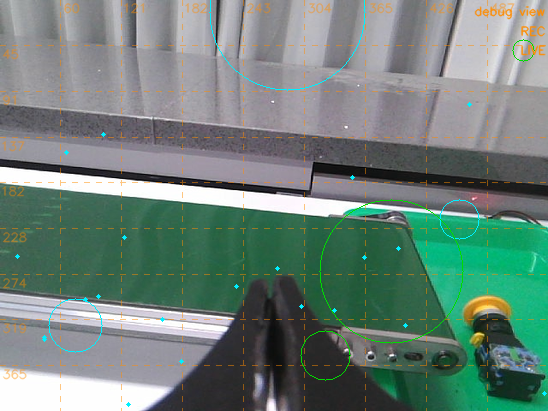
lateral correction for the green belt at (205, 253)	Left.
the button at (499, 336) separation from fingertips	282 millimetres.
